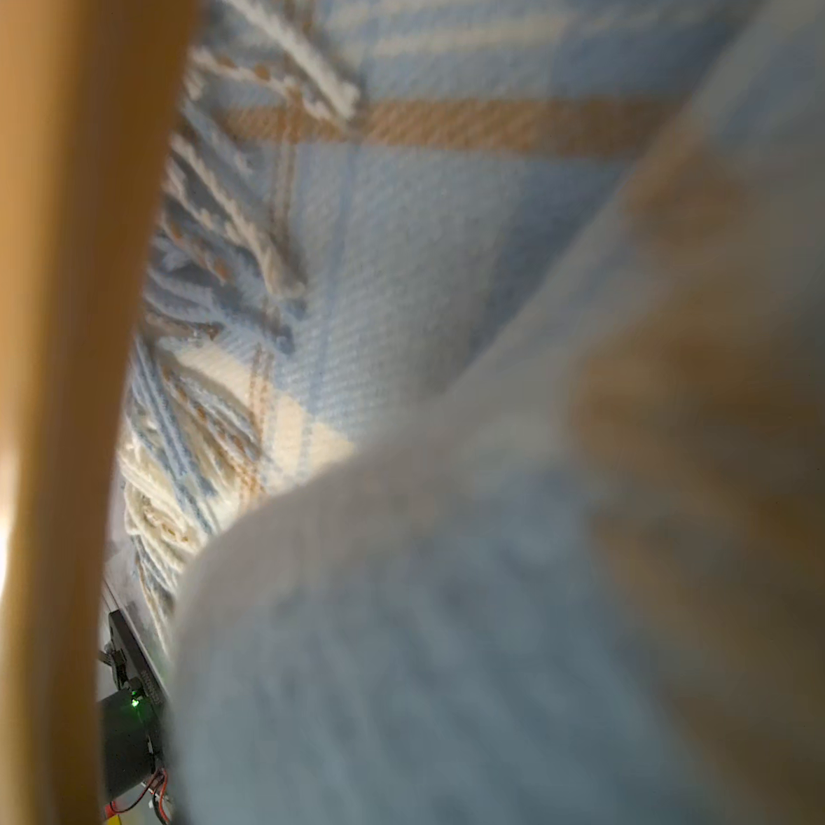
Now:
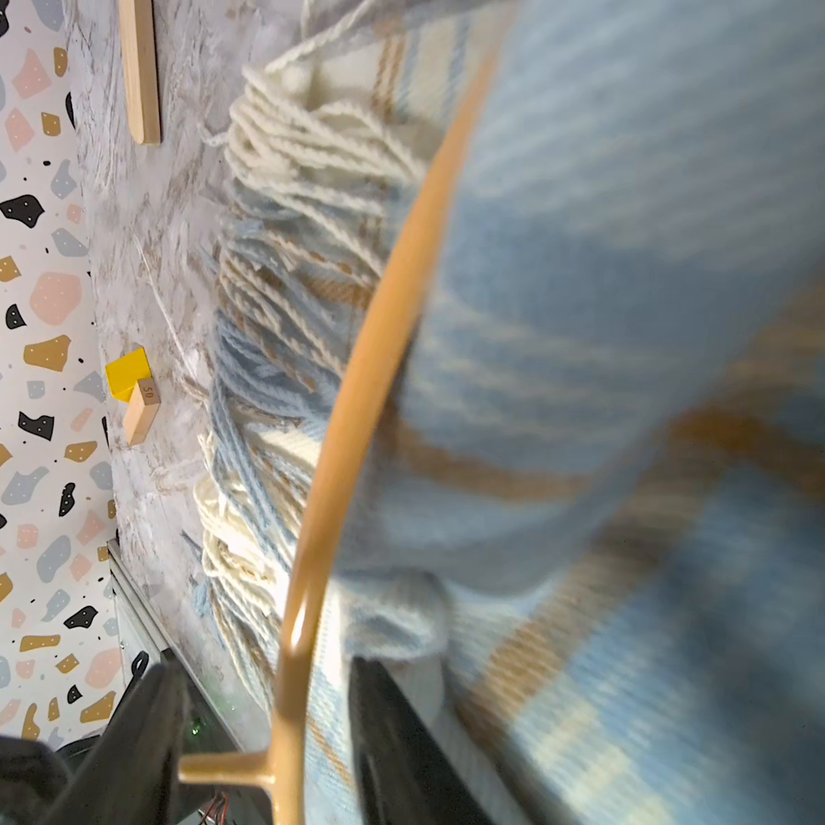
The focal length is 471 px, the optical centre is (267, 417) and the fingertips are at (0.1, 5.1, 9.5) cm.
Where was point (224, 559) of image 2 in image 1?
[145, 515]
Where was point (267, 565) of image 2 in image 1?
[188, 524]
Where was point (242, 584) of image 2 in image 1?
[163, 545]
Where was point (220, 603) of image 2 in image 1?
[143, 567]
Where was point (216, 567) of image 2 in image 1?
[136, 525]
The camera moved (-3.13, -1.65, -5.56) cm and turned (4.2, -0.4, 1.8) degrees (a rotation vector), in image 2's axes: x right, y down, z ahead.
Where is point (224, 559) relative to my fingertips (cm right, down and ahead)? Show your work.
In image 1: (145, 515)
Lens distortion: small
Corrected for the turn = (145, 515) rotated by (-4.2, 0.4, -1.8) degrees = (150, 555)
Parallax in x = 150 − 224 = -74 px
Pixels from centre = 150 − 267 = -117 px
Depth = (focal length × move right − pixels from centre × move ahead) / parallax = (471 × (-3.13) − (-117) × (-5.56)) / (-74) = (-1474.23 − 650.52) / (-74) = -2124.75 / (-74) = 28.7 cm
Right of the camera ≈ -2.6 cm
Down from the camera ≈ 8.0 cm
Offset = (right, down, depth) − fingertips = (-2.6, 8.0, 28.7) − (0.1, 5.1, 9.5) = (-2.7, 2.9, 19.2) cm
Would the fingertips close on that exact spot? no
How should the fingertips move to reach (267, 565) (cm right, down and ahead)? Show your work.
In image 1: (188, 524)
Lens distortion: small
Corrected for the turn = (188, 524) rotated by (-4.2, 0.4, -1.8) degrees = (194, 563)
Parallax in x = 194 − 267 = -73 px
Pixels from centre = 194 − 267 = -73 px
Depth = (focal length × move right − pixels from centre × move ahead) / parallax = (471 × (-3.13) − (-73) × (-5.56)) / (-73) = (-1474.23 − 405.88) / (-73) = -1880.11 / (-73) = 25.8 cm
Right of the camera ≈ 0.0 cm
Down from the camera ≈ 7.6 cm
Offset = (right, down, depth) − fingertips = (0.0, 7.6, 25.8) − (0.1, 5.1, 9.5) = (-0.1, 2.5, 16.3) cm
Would the fingertips close on that exact spot? no
